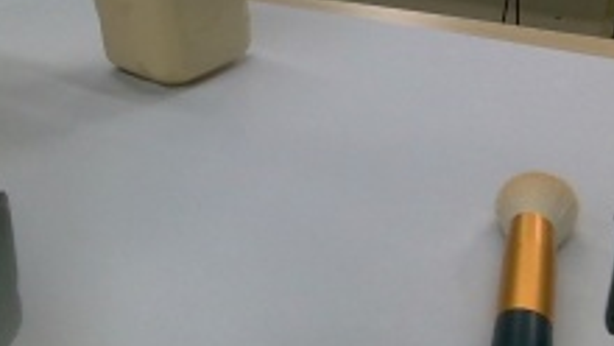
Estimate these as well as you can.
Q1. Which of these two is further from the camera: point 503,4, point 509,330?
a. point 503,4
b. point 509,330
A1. a. point 503,4

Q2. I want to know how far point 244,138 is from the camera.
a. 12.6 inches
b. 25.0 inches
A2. a. 12.6 inches

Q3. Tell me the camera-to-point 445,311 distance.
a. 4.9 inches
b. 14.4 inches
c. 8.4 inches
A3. c. 8.4 inches

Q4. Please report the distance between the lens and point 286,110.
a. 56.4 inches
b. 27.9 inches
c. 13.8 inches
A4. c. 13.8 inches

